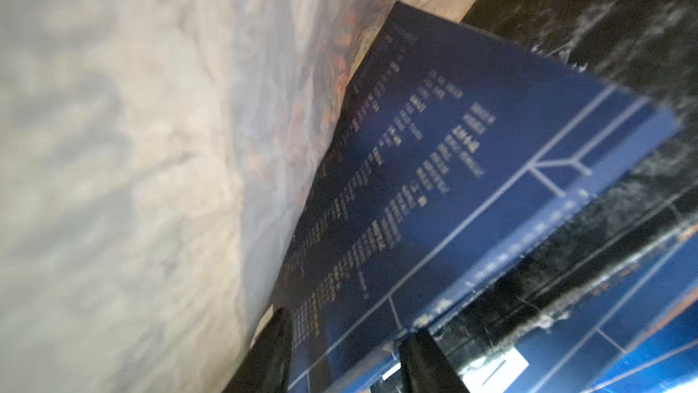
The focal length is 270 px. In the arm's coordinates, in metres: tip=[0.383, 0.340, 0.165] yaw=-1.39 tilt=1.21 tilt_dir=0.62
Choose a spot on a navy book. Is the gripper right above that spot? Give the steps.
Navy book: pixel (462, 186)
Going straight down, the gripper lands at: (349, 326)
Offset right in the image ≈ 0.051 m
Offset up in the image ≈ 0.032 m
Image right, in the arm's axes = (cos(yaw), sin(yaw)) = (cos(-1.39), sin(-1.39)) = (0.180, -0.984)
Image up, in the arm's axes = (-sin(yaw), cos(yaw)) = (0.984, 0.180)
Move = offset right × image right + offset up × image up = 0.051 × (0.180, -0.984) + 0.032 × (0.984, 0.180) = (0.041, -0.044) m
Goal = tip + move = (0.383, 0.340) + (0.041, -0.044) = (0.424, 0.296) m
Distance to move = √(0.041² + (-0.044)²) = 0.060 m
Lined up (within 0.02 m)? 0.060 ≥ 0.02, so no
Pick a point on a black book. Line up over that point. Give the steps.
Black book: pixel (629, 62)
Going straight down, the gripper lands at: (349, 326)
Offset right in the image ≈ 0.102 m
Offset up in the image ≈ 0.085 m
Image right, in the arm's axes = (cos(yaw), sin(yaw)) = (cos(-1.39), sin(-1.39)) = (0.180, -0.984)
Image up, in the arm's axes = (-sin(yaw), cos(yaw)) = (0.984, 0.180)
Move = offset right × image right + offset up × image up = 0.102 × (0.180, -0.984) + 0.085 × (0.984, 0.180) = (0.102, -0.085) m
Goal = tip + move = (0.383, 0.340) + (0.102, -0.085) = (0.485, 0.255) m
Distance to move = √(0.102² + (-0.085)²) = 0.133 m
Lined up to begin with (within 0.02 m)? 0.133 ≥ 0.02, so no
